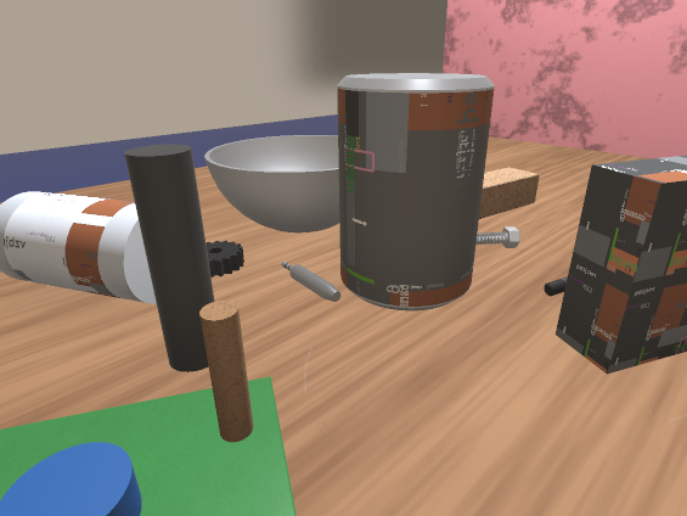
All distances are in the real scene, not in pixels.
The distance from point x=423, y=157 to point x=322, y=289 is 8.6 centimeters.
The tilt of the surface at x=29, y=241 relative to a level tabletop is 67 deg.
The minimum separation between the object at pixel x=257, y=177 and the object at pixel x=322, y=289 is 3.8 centimeters.
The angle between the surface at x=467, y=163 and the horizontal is 90 deg.
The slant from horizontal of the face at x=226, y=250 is 1 deg.
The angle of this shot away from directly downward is 65 deg.
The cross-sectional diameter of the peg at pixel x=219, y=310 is 1.0 centimeters.
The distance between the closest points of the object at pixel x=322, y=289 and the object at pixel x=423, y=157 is 0.6 centimeters.
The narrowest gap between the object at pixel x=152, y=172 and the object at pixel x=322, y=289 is 5.7 centimeters.
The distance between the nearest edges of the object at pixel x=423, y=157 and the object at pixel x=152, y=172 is 7.1 centimeters.
